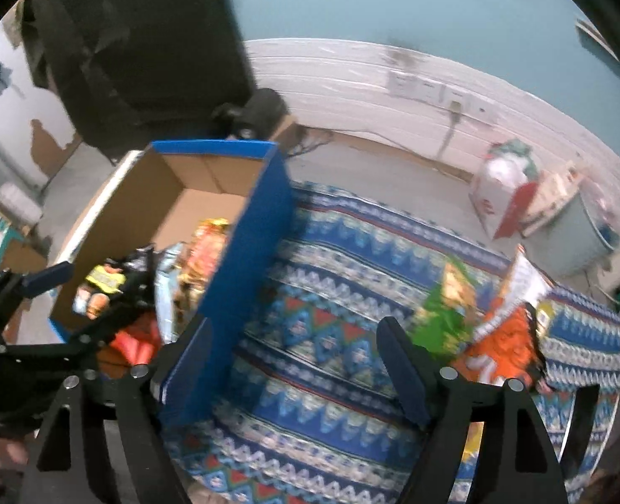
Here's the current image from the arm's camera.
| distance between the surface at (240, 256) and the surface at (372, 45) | 704 millimeters |
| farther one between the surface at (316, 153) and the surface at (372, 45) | The surface at (316, 153) |
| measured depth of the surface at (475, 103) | 537 millimeters |
